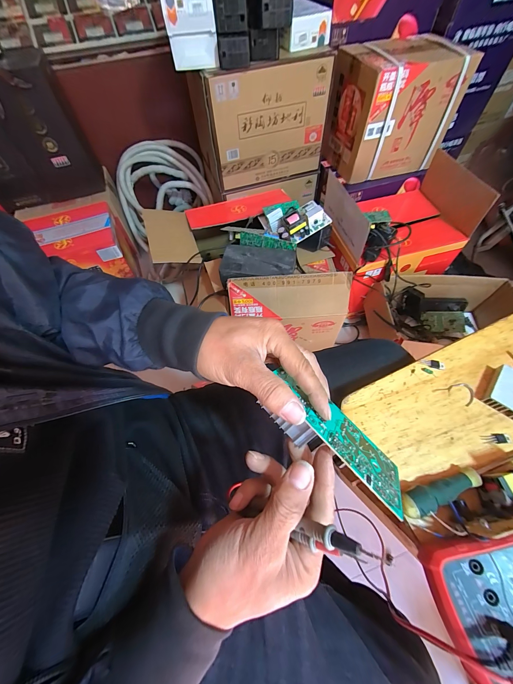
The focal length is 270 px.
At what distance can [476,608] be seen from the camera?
20.4 cm

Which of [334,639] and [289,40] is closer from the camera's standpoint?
[334,639]

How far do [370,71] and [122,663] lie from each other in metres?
1.151

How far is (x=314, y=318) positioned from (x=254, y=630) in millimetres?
591

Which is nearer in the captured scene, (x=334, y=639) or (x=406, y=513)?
(x=406, y=513)

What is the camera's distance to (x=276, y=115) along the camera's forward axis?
81.7cm

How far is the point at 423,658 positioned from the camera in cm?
34.9

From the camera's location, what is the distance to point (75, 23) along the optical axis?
2.769 feet

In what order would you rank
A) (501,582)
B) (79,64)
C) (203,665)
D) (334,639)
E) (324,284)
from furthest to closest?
(79,64), (324,284), (334,639), (501,582), (203,665)

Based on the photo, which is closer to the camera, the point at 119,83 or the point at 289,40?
the point at 289,40

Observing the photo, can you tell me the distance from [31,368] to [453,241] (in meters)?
1.052

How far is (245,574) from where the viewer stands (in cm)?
18.2

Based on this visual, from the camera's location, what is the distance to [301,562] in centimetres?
19.6

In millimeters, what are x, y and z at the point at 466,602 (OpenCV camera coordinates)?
(162, 201, 206)

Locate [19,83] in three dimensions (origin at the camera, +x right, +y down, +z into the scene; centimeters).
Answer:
(-64.5, -70.5, 72.9)

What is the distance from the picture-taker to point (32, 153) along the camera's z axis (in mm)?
863

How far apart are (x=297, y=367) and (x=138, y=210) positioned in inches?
47.45

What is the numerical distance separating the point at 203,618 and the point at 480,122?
1.731 meters

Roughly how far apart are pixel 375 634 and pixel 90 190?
4.611 feet

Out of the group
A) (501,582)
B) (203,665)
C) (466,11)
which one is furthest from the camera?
(466,11)

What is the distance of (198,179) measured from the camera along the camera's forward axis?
45.56 inches

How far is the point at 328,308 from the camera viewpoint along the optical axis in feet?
2.276

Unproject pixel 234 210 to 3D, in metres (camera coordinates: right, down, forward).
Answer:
(-0.079, -0.469, 0.950)
